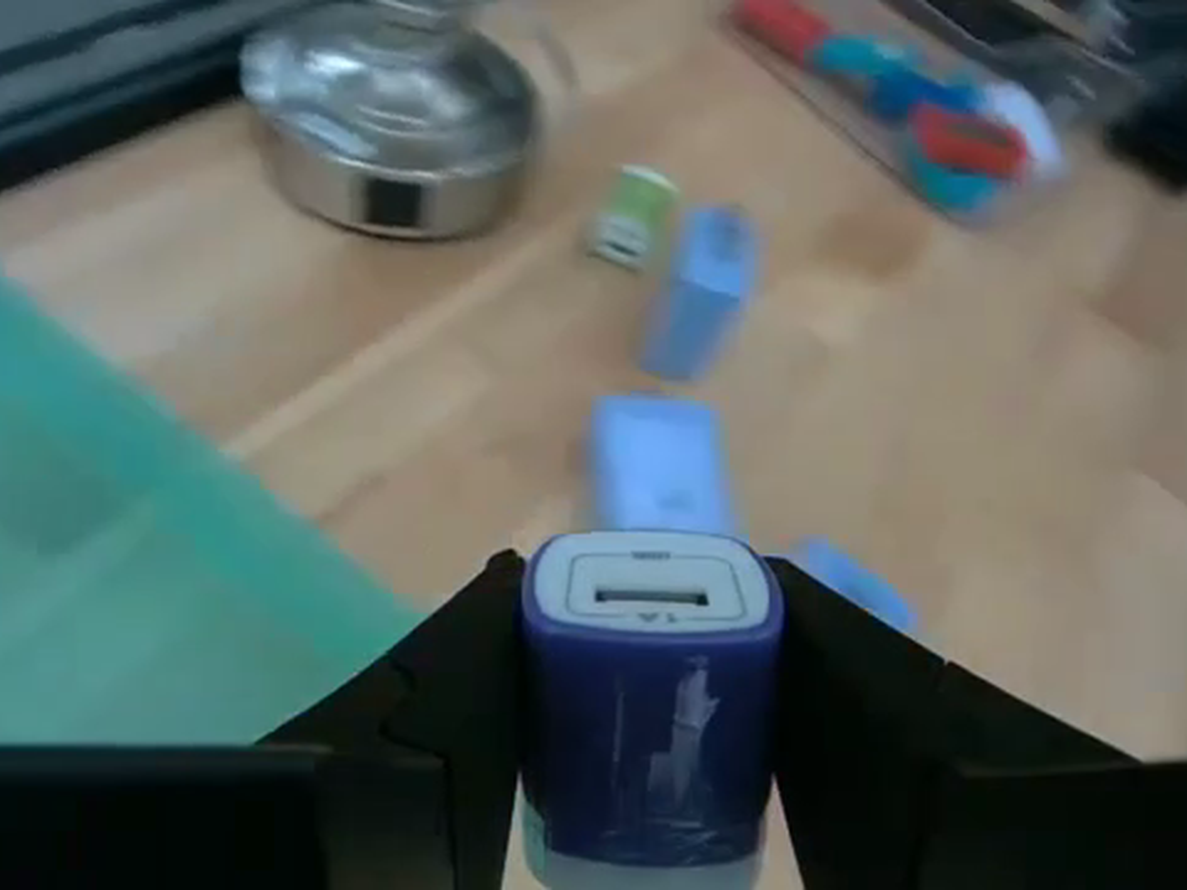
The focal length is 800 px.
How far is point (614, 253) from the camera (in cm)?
36.6
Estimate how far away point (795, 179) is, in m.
0.44
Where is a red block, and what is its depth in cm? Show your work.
Pixel: (973, 144)
Edges: (911, 129), (1024, 156)
Span in pixels = √((1024 − 911)² + (156 − 129)²) = 116 px
Actual span ≈ 6.5 cm
Distance from the camera = focal length × actual span / span in pixels = 800 × 6.5 / 116 = 44.8 cm
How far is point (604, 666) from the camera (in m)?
0.08
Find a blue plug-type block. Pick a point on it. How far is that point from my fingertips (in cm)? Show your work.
Where the fingertips would meet: at (633, 593), depth ≈ 11.0 cm
Blue plug-type block: at (713, 275), depth ≈ 30.0 cm
Ahead = object depth − fingertip depth = 30.0 − 11.0 = 19.0 cm
Right of the fingertips ≈ 4.8 cm
Down from the fingertips ≈ -8.6 cm
Distance = √(ahead² + right² + down²) = √(19.0² + 4.8² + (-8.6)²) = 21.4 cm
